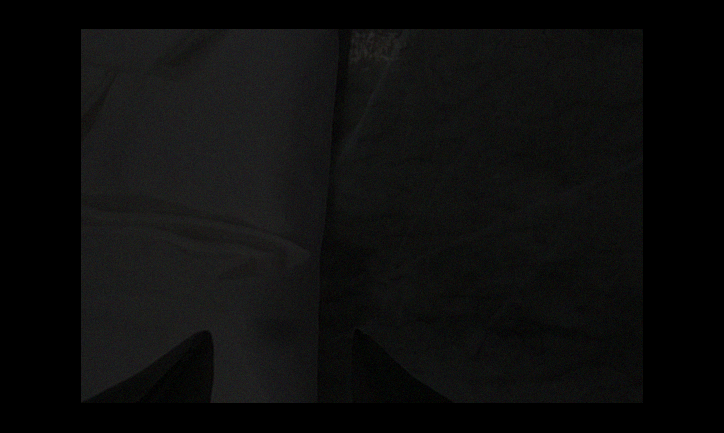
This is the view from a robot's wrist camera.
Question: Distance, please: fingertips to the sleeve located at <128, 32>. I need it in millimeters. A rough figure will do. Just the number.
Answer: 119

